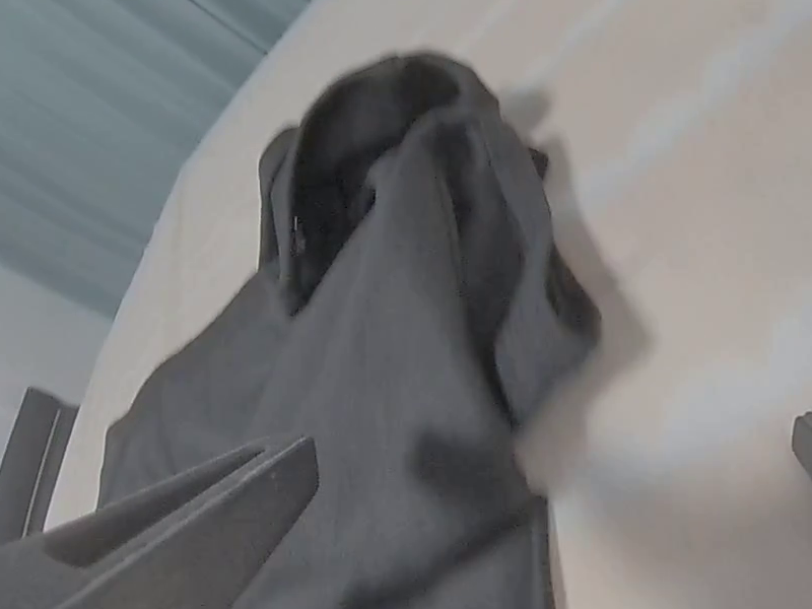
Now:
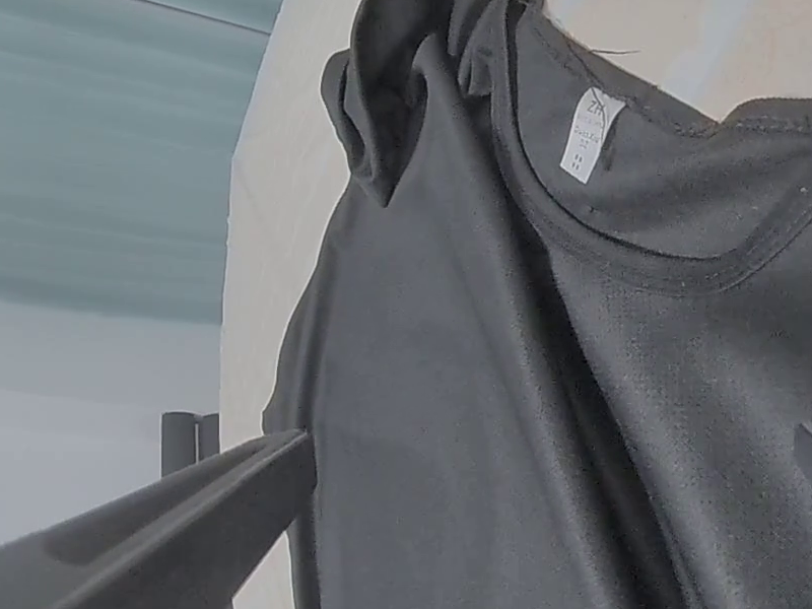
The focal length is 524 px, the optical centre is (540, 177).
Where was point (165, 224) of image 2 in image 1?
[97, 202]
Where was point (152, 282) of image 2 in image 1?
[65, 253]
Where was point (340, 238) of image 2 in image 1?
[228, 328]
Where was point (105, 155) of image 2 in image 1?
[63, 111]
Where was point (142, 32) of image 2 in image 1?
[143, 7]
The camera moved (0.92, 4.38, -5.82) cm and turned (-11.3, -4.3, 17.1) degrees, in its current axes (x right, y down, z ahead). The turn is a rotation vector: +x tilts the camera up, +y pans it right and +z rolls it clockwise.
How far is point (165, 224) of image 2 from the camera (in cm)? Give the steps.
In image 1: (97, 202)
Lens distortion: too large to triangulate
Estimated depth ≈ 183.8 cm
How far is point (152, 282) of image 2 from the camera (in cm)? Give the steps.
In image 1: (65, 253)
Lens distortion: too large to triangulate
Estimated depth ≈ 199.9 cm
